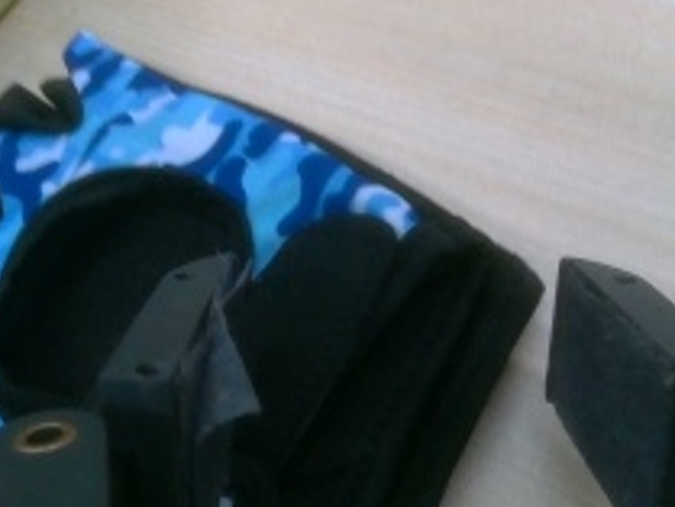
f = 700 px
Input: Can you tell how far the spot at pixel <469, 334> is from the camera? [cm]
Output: It's about 11.9 centimetres away.
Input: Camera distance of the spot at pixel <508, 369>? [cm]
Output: The depth is 12.5 centimetres.
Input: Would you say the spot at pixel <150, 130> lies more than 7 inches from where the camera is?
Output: no
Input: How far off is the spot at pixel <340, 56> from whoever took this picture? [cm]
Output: 16.9 centimetres.
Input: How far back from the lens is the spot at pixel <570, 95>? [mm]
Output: Its depth is about 148 millimetres.
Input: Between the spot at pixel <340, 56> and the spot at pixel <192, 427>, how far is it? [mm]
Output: Looks like 118 millimetres.
